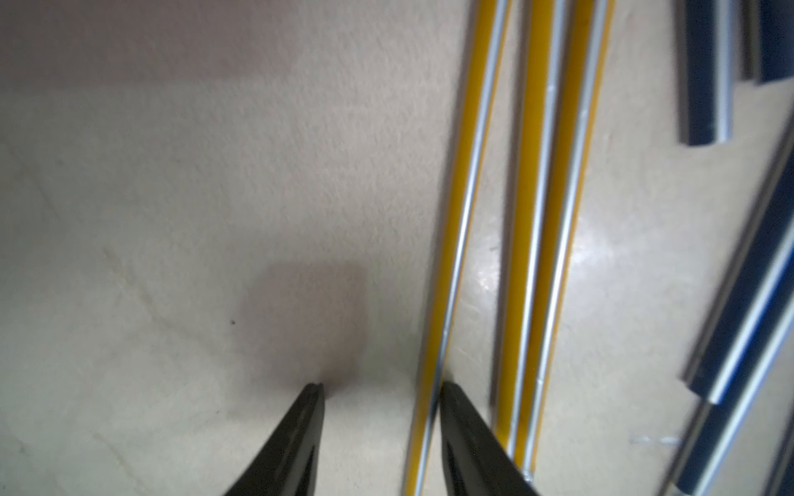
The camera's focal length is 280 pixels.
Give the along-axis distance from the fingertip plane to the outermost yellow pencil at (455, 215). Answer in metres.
0.007 m
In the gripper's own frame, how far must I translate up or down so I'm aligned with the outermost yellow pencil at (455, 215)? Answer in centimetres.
Up: 6.0 cm
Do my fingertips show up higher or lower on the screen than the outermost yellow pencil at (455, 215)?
Lower
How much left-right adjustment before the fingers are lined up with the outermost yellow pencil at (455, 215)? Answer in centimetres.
Right: 1.8 cm
